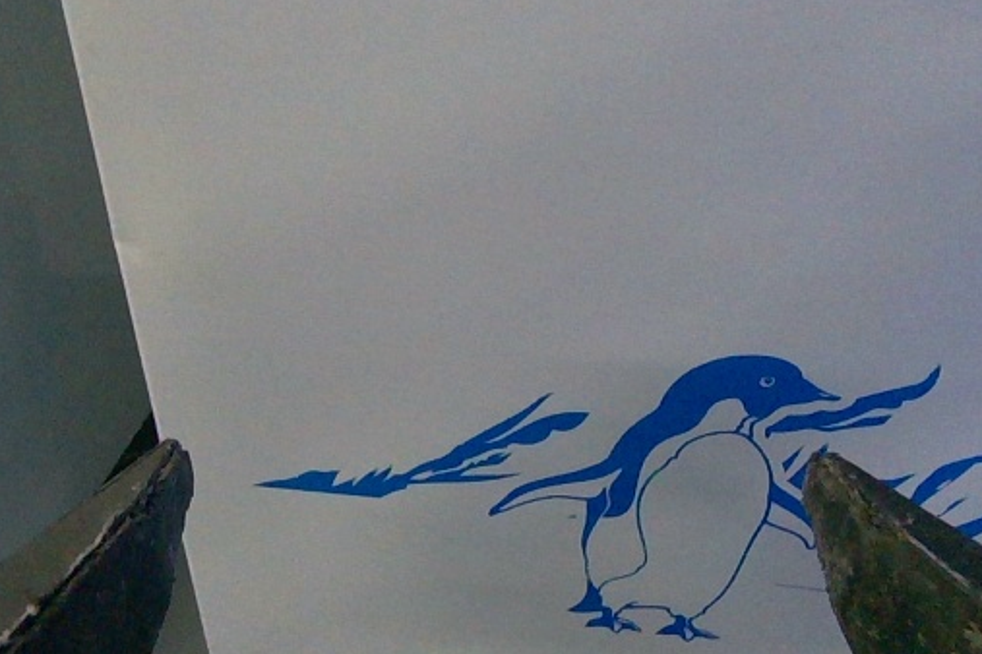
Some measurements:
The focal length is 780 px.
Estimate how much forward motion is left before the fingertips draw even with the blue penguin drawing near (680,587). -> Approx. 4.1 inches.
what correction lines the end effector up with the blue penguin drawing near (680,587)? horizontal and vertical -> 3.1 inches to the right and 5.7 inches down.
